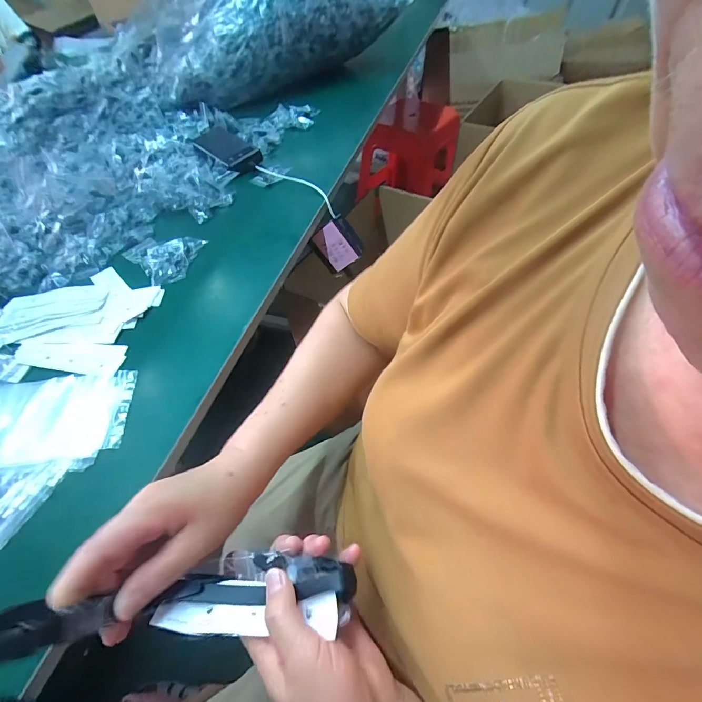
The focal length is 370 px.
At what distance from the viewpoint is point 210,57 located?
0.84m

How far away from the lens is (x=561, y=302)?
172mm

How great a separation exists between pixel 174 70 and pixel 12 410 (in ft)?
2.74

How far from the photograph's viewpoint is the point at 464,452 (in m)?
0.21

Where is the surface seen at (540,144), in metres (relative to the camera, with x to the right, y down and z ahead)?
(0.099, -0.109, 0.192)

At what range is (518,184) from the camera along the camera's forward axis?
0.650ft

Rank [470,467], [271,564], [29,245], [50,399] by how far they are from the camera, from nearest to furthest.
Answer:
[470,467], [271,564], [50,399], [29,245]

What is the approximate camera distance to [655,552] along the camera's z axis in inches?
5.31

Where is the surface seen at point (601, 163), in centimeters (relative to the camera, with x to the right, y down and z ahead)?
(12.1, -9.0, 17.6)

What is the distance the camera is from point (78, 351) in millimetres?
462

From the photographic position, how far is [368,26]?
976mm

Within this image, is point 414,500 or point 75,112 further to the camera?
point 75,112

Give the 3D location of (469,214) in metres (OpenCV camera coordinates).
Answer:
(0.071, -0.081, 0.218)

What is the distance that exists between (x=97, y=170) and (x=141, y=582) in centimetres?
73.0

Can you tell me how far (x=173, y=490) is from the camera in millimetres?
280

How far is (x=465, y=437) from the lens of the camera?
209mm

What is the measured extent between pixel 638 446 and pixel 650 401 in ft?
0.06

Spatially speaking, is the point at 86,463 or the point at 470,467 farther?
the point at 86,463

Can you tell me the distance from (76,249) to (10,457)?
33.9cm

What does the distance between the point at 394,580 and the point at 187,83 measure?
106.5 cm

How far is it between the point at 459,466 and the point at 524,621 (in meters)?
0.07

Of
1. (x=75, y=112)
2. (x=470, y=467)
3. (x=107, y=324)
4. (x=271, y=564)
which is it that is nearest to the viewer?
(x=470, y=467)

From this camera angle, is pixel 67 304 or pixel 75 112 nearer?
pixel 67 304
